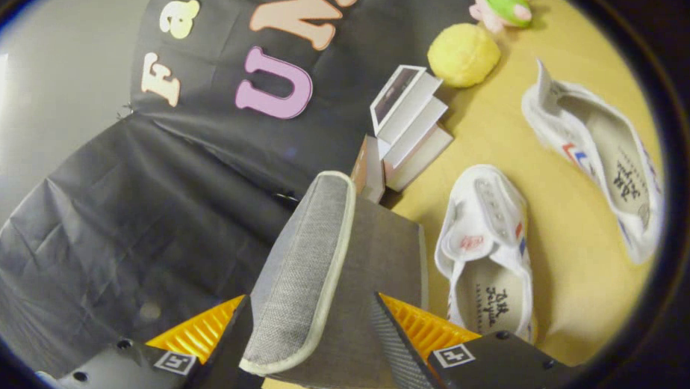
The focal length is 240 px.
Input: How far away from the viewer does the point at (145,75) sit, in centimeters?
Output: Around 84.3 centimeters.
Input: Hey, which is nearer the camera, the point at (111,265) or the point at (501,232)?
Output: That would be the point at (501,232).
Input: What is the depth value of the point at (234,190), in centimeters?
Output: The camera is 105.7 centimeters from the point at (234,190).
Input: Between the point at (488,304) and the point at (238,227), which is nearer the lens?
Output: The point at (488,304) sits closer.
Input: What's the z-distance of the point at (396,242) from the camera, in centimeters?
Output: The depth is 30.0 centimeters.
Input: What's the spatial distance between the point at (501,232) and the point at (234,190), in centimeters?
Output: It comes to 110.0 centimeters.
